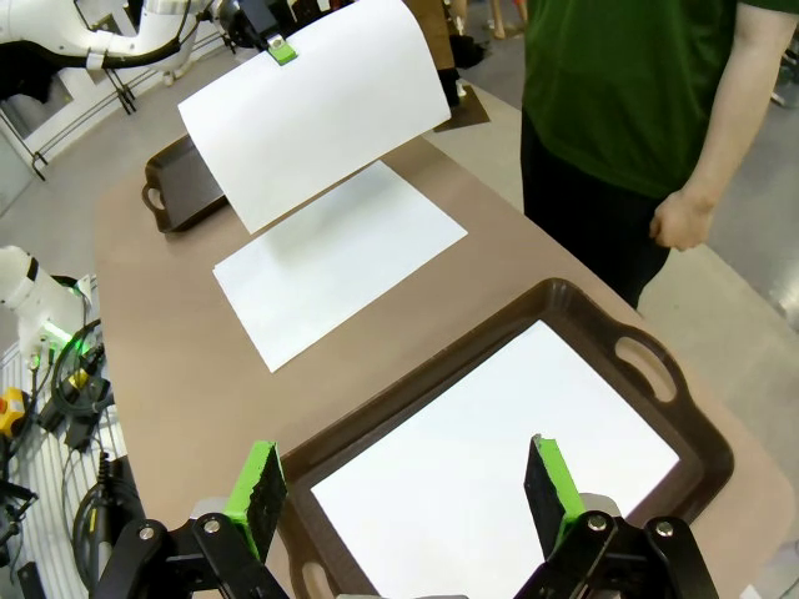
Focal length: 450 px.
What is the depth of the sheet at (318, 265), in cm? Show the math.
True span: about 29.7 cm
Edge pixels: (241, 320), (421, 194)
Span in the image = sqrt((421 - 241)^2 + (320 - 194)^2) = 220 px
Depth = focal length * true span / span in the image = 450 * 29.7 / 220 = 60.8 cm
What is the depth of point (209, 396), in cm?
50.4
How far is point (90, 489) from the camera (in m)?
0.591
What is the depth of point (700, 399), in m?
0.378
